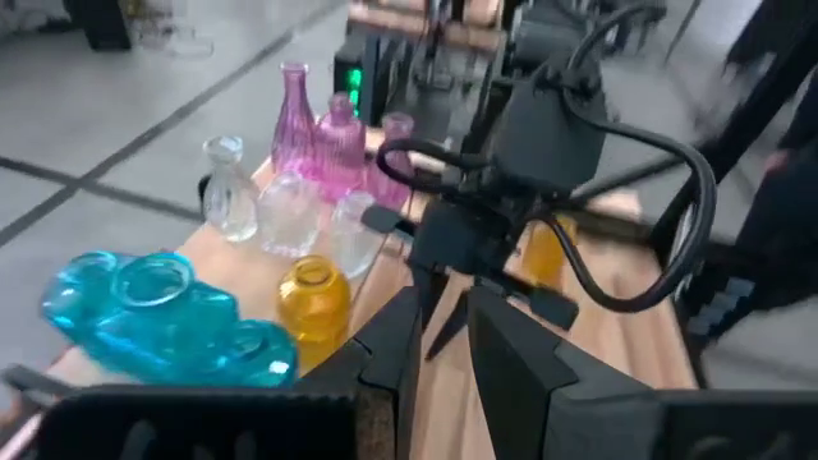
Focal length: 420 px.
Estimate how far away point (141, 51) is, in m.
2.989
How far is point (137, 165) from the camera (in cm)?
206.3
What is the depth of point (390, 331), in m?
0.077
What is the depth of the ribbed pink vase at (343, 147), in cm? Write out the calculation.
Actual size ≈ 5.6 cm
Edges: (316, 147), (363, 147)
Apparent size = 363 - 316 = 47 px
Distance from the camera = focal length * actual size / apparent size = 420 * 5.6 / 47 = 50.0 cm
